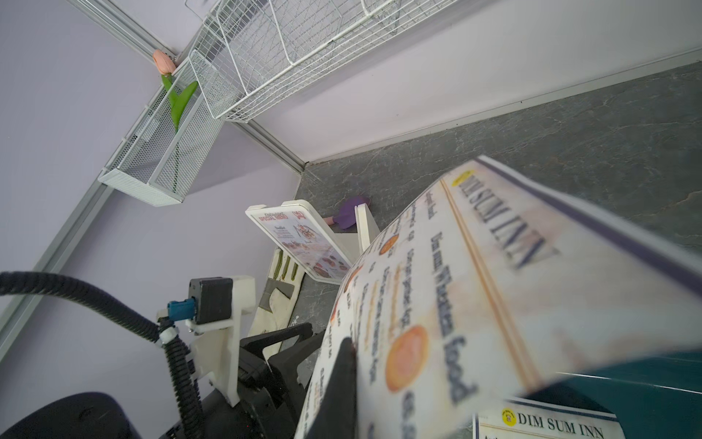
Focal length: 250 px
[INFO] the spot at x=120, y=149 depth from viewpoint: 0.49 metres
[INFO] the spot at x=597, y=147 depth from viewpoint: 0.35 metres
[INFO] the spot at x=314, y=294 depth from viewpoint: 0.54 metres
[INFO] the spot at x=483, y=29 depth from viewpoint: 0.37 metres
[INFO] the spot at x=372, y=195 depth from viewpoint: 0.57 metres
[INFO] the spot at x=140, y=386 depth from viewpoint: 0.49 metres
